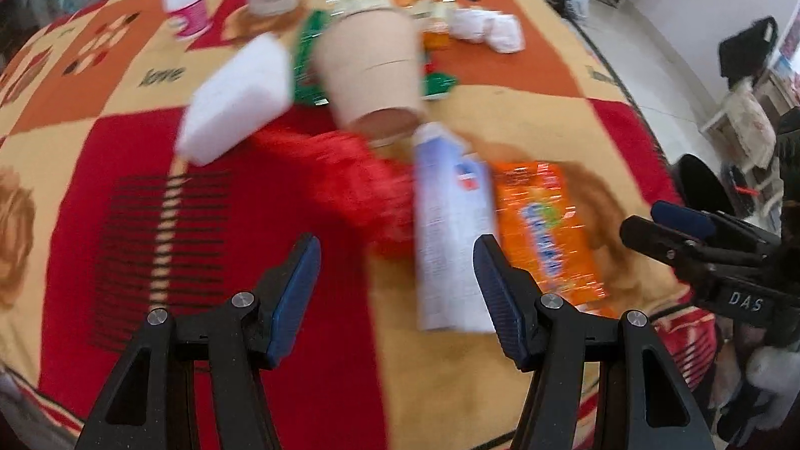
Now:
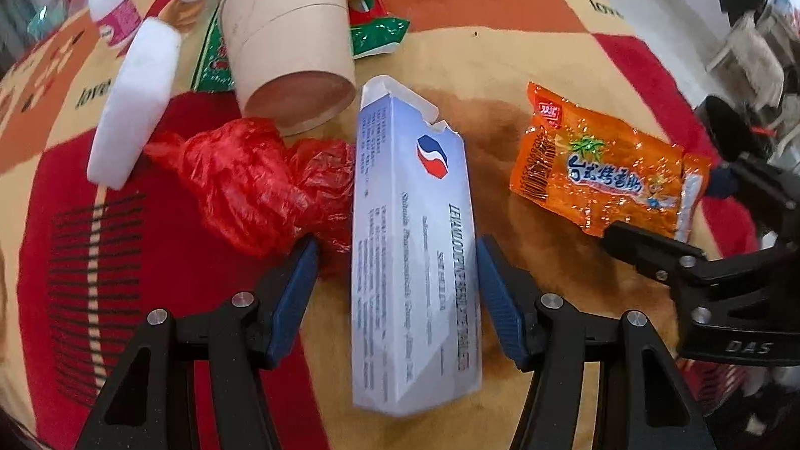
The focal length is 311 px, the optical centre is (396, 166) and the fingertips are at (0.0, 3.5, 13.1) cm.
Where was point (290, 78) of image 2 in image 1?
[385, 111]
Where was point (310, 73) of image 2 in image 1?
[399, 110]
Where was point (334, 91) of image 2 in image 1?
[407, 123]
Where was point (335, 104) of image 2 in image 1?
[404, 132]
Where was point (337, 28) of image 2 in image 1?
[413, 78]
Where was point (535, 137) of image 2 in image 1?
[535, 178]
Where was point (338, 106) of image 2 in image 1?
[405, 133]
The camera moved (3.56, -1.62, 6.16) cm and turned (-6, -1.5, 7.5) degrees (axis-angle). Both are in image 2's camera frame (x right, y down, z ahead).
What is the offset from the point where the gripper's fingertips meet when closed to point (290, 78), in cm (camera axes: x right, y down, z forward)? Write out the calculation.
In image 1: (385, 111)
Lens distortion: too large to triangulate
Depth ≈ 11.1 cm
Right of the camera ≈ -4.1 cm
Down from the camera ≈ -3.4 cm
Offset = (right, down, depth) - fingertips = (-4.1, -3.4, 11.1) - (0.0, 3.5, 13.1) = (-4.1, -6.9, -2.0) cm
Between the fingers? no
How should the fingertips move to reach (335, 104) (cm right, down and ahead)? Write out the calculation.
In image 1: (404, 132)
Lens distortion: small
With the camera's turn undone = (404, 132) rotated by (6, 1.5, -7.5) degrees = (406, 97)
Disparity in x = 406 - 335 = 71 px
Pixels from centre = 406 - 396 = 10 px
Depth = (focal length * move right - pixels from centre * move ahead) / disparity = (311 * 3.56 - 10 * 6.16) / 71 = (1107.16 - 61.6) / 71 = 1045.56 / 71 = 14.7 cm
Right of the camera = (x - centre x) * depth / focal length = (335 - 396) * 14.7 / 311 = -2.9 cm
Down from the camera = (y - centre y) * depth / focal length = (104 - 166) * 14.7 / 311 = -2.9 cm
Offset = (right, down, depth) - fingertips = (-2.9, -2.9, 14.7) - (0.0, 3.5, 13.1) = (-2.9, -6.4, 1.6) cm
Between the fingers? no
